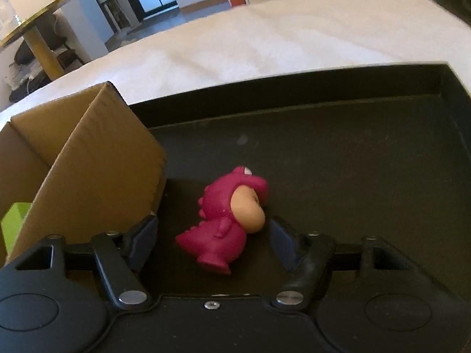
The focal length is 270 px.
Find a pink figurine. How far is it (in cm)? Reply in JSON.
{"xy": [231, 204], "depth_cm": 14.1}
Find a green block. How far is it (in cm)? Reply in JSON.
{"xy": [12, 221], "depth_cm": 16.3}
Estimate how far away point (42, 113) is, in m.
0.184
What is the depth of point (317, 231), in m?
0.142
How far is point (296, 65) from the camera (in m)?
0.280
